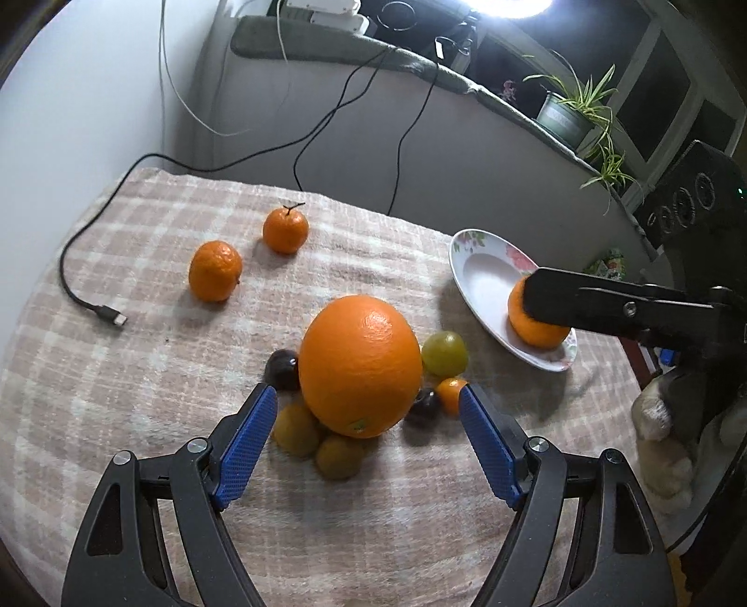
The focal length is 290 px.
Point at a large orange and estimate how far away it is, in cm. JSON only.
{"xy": [359, 355], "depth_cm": 12.1}
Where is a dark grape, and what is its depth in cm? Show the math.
Position in the image: (281, 370)
Opposite edges: (279, 349), (282, 390)
Apparent size = √((282 − 279)² + (390 − 349)²) = 41 px
Real size ≈ 2.3 cm
Depth = focal length × real size / apparent size = 290 × 2.3 / 41 = 16.3 cm
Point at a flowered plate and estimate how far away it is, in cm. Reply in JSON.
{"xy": [486, 264], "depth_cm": 30.3}
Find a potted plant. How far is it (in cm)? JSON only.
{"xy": [569, 115], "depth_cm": 43.7}
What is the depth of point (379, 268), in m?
0.252
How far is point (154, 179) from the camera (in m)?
0.217
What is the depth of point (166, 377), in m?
0.130
